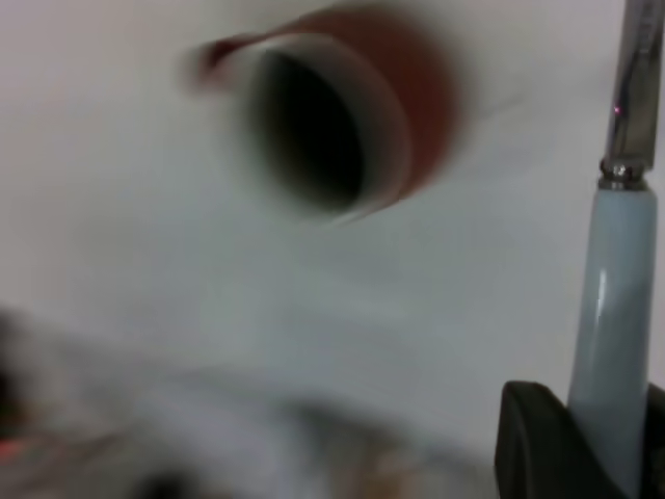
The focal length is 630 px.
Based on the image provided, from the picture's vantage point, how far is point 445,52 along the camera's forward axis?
1.067 feet

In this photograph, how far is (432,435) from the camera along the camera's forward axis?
17.78 inches

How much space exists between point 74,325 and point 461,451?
0.414 metres

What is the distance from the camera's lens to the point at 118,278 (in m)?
0.566

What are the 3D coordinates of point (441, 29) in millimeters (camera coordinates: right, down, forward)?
(58, -114, 323)

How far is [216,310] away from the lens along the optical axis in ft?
1.693

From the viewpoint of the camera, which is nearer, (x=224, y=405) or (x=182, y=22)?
(x=182, y=22)

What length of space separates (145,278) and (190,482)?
0.833 feet

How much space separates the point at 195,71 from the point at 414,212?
171mm

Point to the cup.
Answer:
(416,104)

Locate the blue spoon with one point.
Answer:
(621, 301)

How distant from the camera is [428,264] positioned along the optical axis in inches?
15.38

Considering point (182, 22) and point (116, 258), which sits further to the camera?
point (116, 258)

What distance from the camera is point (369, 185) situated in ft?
1.033

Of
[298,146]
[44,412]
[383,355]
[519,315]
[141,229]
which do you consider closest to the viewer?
[298,146]

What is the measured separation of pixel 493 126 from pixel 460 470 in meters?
0.252

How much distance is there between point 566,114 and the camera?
31.0 centimetres

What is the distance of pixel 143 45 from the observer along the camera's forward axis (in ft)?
1.407

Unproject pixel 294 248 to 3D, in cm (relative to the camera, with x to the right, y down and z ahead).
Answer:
(-2.3, -0.4, 44.3)
